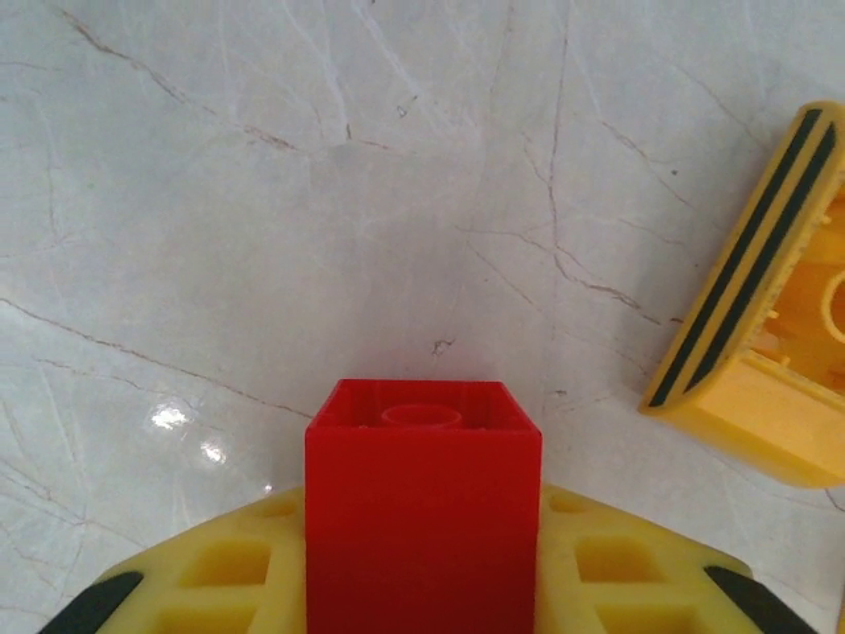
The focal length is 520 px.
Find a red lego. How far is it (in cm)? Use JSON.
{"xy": [424, 468], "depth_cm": 6.4}
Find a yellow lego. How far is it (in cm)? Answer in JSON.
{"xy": [749, 379], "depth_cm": 8.1}
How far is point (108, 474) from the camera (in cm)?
10.4
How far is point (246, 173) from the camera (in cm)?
9.9
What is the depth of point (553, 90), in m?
0.098
